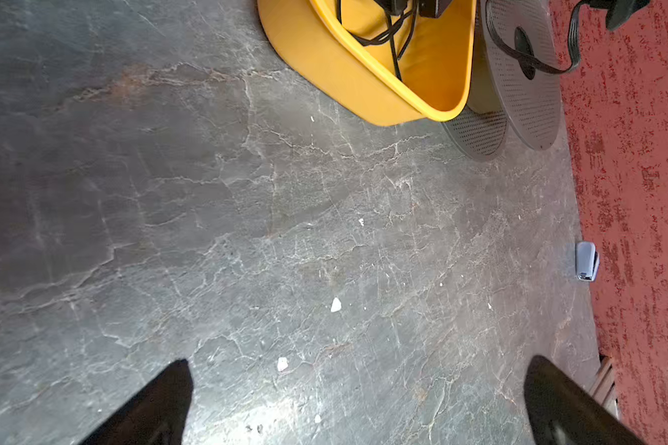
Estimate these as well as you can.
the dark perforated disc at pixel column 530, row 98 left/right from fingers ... right 0.18 metres
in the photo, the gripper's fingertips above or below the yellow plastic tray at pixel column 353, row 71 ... below
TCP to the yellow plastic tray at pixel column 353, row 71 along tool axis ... 0.14 metres
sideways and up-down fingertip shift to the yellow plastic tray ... left 0.00 metres and up 0.05 metres
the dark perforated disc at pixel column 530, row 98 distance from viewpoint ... 0.35 metres
